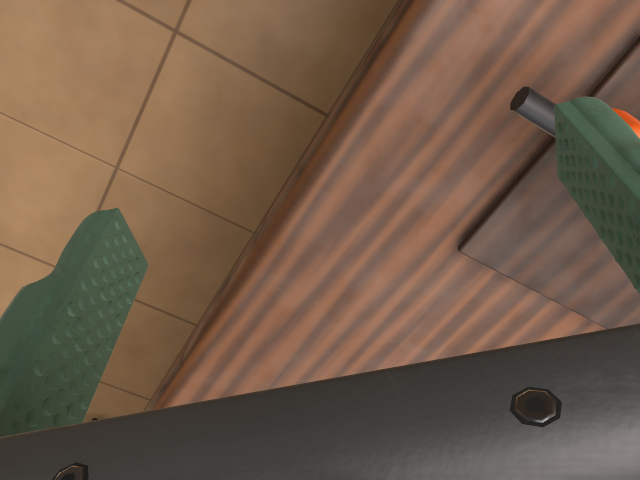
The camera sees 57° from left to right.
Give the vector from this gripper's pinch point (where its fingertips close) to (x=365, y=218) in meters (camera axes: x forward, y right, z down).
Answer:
(0.294, 0.031, -0.004)

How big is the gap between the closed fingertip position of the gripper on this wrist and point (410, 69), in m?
0.257

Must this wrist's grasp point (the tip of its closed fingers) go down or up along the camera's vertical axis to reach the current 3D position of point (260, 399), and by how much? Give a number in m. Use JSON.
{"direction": "down", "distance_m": 0.031}

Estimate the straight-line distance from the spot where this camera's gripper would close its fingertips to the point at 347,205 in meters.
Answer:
0.289

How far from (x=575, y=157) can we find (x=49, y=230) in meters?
1.360

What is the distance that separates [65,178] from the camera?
1.244m

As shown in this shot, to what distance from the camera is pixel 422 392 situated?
0.062m

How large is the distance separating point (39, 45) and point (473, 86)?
0.970 metres

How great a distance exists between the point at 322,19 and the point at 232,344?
0.731 metres

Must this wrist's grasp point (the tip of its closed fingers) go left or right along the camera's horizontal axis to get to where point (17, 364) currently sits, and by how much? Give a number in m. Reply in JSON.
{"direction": "left", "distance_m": 0.059}

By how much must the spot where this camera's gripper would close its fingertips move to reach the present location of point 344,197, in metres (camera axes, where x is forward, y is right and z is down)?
(0.284, 0.015, -0.019)

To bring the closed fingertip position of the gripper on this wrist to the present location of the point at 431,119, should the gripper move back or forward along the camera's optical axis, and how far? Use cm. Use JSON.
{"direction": "forward", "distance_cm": 25.0}

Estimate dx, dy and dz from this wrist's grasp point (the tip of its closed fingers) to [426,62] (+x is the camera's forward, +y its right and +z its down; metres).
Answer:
(0.228, 0.065, -0.102)

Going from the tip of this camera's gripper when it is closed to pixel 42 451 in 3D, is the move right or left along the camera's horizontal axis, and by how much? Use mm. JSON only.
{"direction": "left", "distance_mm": 36}

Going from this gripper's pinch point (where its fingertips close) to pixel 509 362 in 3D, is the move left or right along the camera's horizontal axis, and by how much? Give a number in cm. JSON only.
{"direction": "right", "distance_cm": 1.7}

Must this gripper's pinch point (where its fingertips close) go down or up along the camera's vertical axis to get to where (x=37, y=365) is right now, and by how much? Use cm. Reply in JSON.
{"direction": "down", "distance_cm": 3.6}

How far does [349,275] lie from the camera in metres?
0.477

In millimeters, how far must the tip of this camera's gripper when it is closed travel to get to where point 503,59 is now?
274

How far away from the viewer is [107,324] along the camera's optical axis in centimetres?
13.7

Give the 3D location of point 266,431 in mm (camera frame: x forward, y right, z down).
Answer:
(64, -6, 21)
